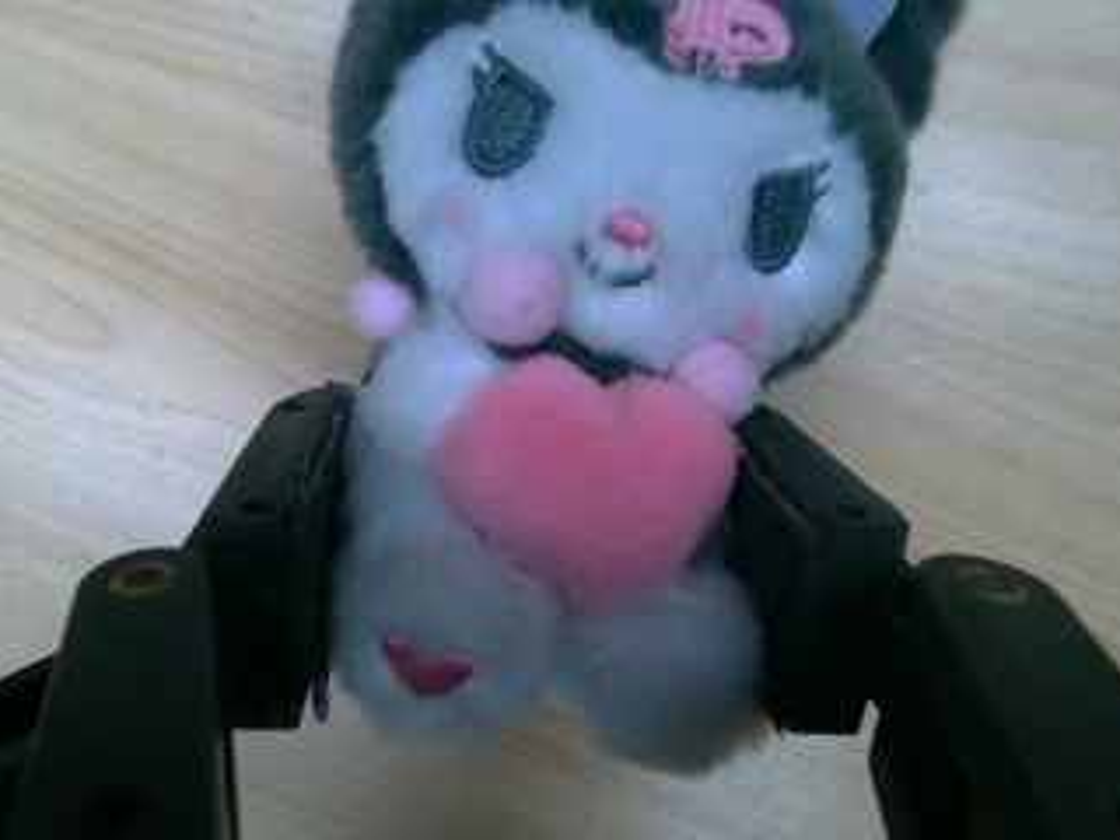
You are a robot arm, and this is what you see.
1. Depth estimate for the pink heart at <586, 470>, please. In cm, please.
7.3 cm.
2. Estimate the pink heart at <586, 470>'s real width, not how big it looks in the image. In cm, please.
2.7 cm.
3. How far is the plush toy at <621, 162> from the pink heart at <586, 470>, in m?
0.030 m.
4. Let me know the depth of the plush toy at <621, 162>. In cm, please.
7.3 cm.
